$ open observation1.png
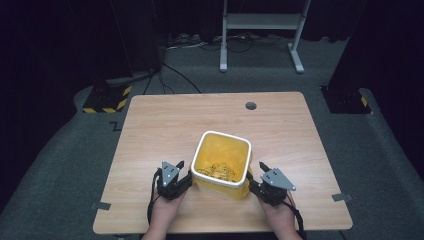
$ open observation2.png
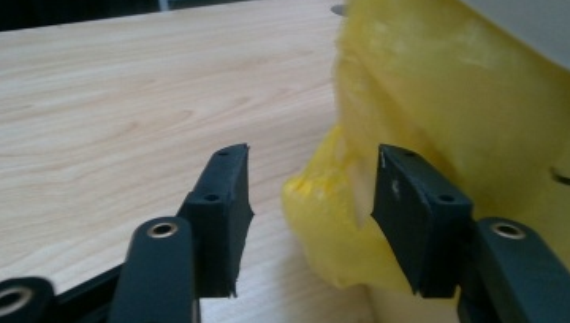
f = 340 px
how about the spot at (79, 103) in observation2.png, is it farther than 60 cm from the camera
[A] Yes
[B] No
B

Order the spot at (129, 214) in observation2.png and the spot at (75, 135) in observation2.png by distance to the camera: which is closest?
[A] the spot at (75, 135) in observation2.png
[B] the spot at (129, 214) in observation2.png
B

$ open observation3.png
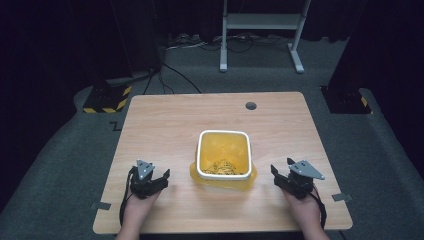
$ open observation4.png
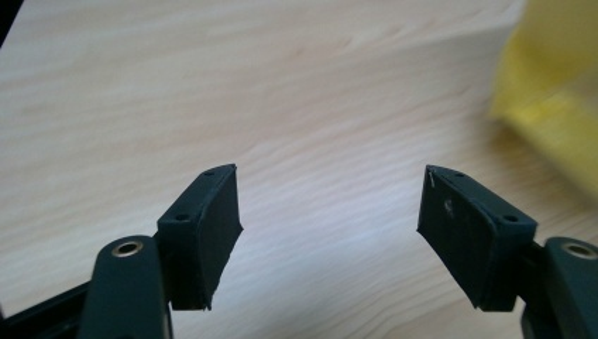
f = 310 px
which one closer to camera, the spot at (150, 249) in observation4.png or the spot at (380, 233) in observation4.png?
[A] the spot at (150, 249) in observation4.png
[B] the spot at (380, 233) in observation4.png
A

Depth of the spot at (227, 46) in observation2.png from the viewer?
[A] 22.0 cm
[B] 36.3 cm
B

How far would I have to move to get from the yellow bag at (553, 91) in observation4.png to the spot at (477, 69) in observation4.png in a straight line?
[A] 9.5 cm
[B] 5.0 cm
B

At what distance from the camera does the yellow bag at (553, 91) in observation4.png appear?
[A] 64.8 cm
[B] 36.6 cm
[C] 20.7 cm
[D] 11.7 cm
C

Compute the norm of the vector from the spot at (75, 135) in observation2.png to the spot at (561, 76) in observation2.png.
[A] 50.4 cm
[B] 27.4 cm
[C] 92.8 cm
B

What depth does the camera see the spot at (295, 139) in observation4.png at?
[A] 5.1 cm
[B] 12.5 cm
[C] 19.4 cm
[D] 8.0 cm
C

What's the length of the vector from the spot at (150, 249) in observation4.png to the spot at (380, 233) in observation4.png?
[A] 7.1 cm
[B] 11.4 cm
B

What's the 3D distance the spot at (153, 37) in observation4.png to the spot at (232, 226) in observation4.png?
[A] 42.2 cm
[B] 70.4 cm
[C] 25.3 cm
C

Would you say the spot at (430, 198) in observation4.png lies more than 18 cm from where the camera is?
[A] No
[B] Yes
A

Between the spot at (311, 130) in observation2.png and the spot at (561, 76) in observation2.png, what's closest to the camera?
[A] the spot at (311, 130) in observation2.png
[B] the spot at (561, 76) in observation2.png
B

